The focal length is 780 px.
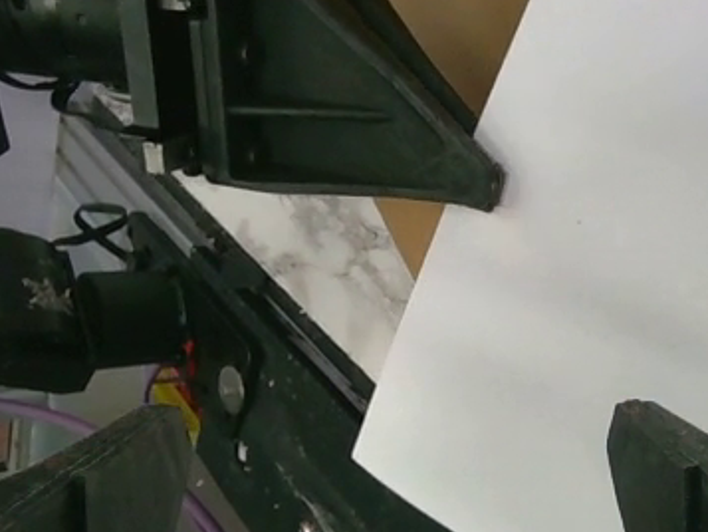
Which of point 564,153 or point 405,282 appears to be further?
point 405,282

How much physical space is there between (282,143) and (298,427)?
0.738 ft

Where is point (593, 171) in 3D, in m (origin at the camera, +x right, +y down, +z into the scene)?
(0.067, -0.026, 0.213)

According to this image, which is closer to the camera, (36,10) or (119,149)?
(36,10)

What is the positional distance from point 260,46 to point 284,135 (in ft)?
0.087

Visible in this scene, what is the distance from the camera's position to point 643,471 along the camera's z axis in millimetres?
123

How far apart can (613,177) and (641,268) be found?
26 millimetres

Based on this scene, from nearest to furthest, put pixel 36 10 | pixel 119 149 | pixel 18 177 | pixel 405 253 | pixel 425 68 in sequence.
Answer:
1. pixel 425 68
2. pixel 36 10
3. pixel 405 253
4. pixel 119 149
5. pixel 18 177

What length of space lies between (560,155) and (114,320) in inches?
13.40

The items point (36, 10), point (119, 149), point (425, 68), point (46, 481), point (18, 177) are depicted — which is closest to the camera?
point (46, 481)

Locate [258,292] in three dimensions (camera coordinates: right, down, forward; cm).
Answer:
(-5.5, 1.6, 46.4)

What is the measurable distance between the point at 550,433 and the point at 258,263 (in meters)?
0.260

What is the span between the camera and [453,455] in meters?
0.252

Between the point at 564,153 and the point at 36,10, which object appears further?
the point at 36,10

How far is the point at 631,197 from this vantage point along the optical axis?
208 millimetres

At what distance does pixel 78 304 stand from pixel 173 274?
6.7cm

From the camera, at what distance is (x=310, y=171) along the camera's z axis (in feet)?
0.796

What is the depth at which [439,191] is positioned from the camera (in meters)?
0.230

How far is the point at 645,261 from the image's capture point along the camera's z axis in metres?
0.207

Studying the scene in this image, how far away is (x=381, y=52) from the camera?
224mm

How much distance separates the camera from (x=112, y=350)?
486 millimetres

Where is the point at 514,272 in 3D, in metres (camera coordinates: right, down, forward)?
(0.048, 0.002, 0.231)

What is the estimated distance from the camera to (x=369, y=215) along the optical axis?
0.371m
